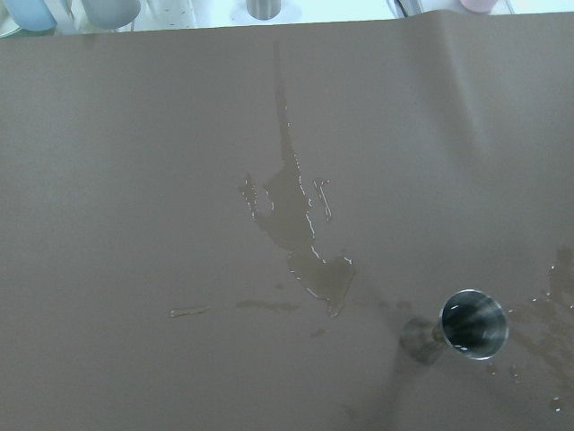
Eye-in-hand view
**Question:** So which is further, the spot at pixel x=304, y=70 or the spot at pixel x=447, y=272?
**Answer:** spot at pixel x=304, y=70

